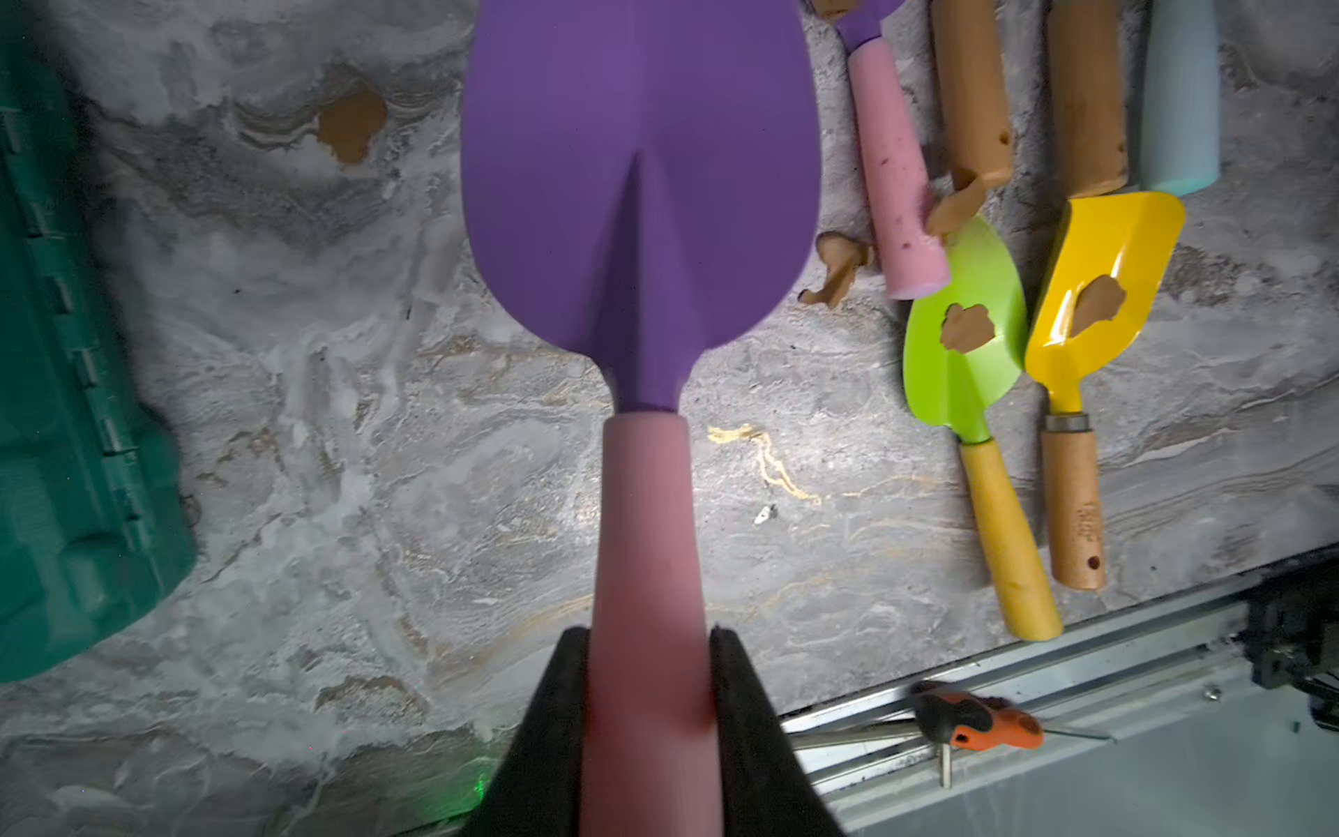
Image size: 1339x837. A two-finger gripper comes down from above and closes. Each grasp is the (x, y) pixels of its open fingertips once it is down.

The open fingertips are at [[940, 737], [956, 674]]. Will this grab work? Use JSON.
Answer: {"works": true}

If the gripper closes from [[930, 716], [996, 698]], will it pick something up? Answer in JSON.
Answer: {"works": false, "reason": "finger_hits_object"}

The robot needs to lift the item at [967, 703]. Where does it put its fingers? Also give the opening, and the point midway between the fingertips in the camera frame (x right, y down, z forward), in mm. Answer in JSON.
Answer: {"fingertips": [[920, 749], [971, 658]], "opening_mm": 64, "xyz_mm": [174, 175, 284]}

